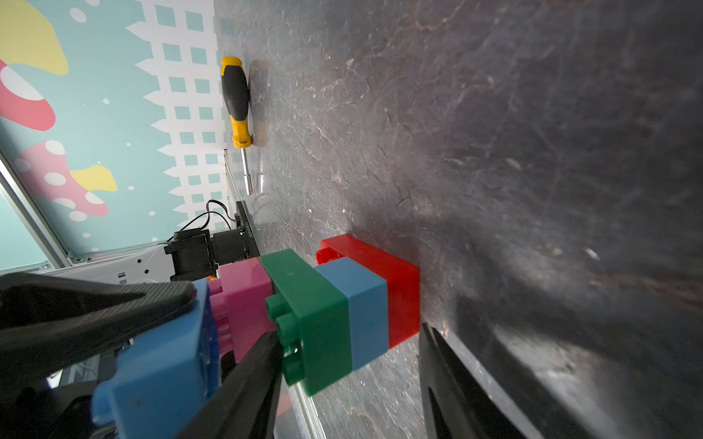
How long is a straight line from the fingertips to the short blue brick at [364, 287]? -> Approximately 2.4 cm
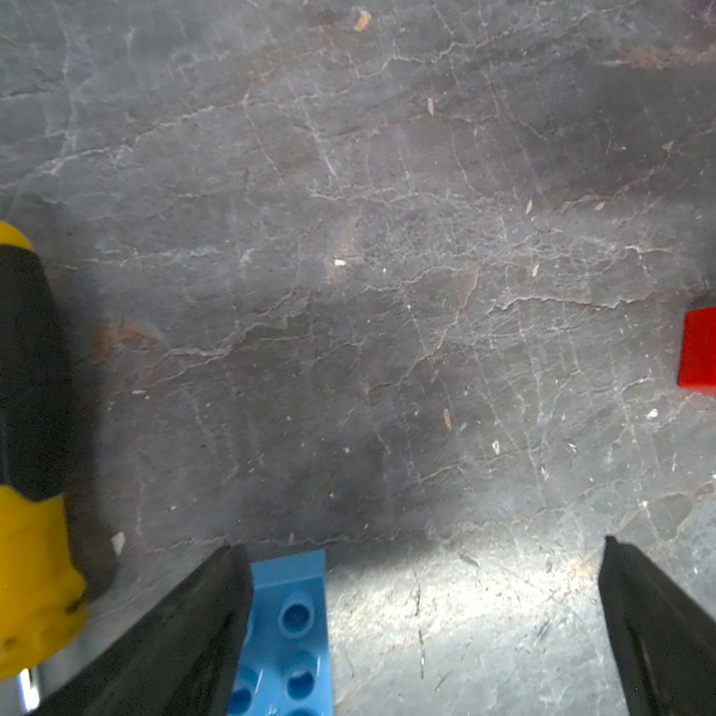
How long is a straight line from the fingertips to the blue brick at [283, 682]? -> Approximately 5.3 cm
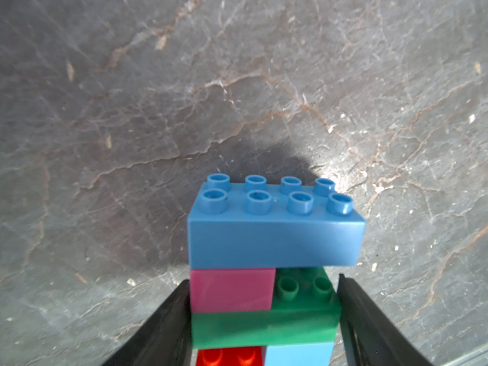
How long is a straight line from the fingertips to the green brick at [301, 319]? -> Approximately 2.0 cm
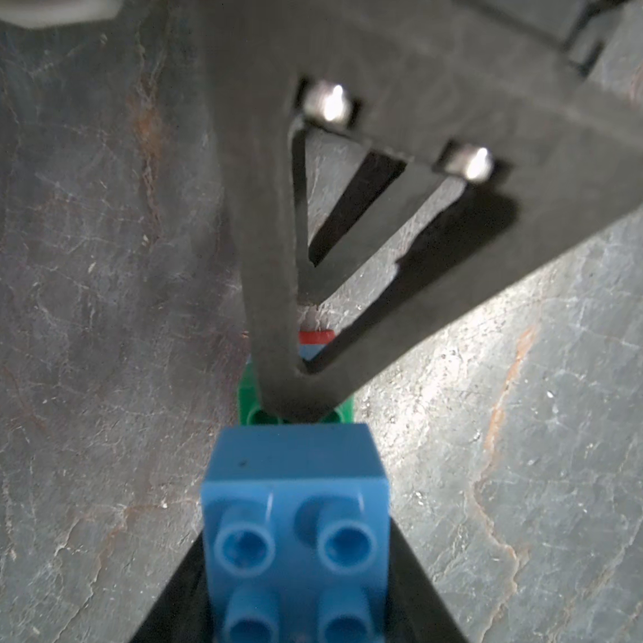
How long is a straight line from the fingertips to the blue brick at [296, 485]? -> Approximately 3.5 cm
